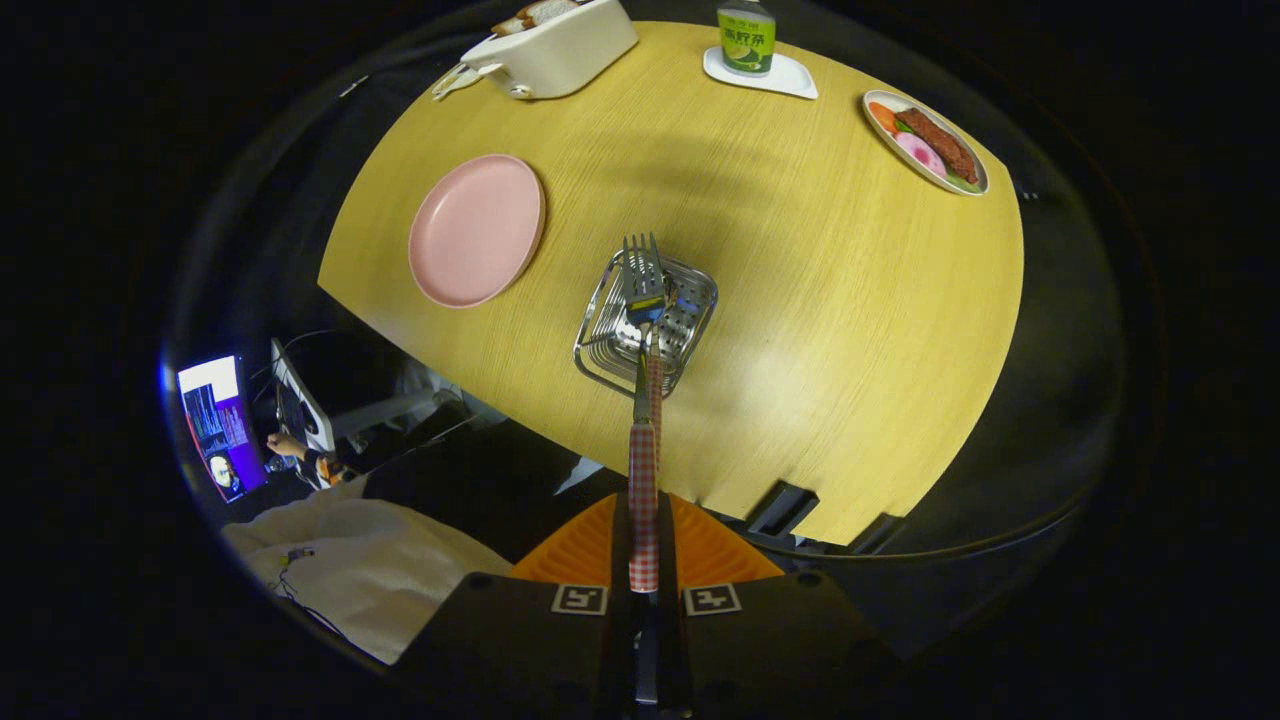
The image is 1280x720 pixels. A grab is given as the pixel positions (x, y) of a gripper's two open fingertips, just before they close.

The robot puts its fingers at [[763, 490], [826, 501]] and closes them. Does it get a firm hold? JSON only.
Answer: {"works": true}

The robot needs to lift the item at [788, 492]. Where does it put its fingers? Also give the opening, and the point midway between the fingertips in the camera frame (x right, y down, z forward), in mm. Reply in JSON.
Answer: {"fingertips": [[754, 505], [807, 521]], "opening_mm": 79, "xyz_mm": [157, 191, 331]}

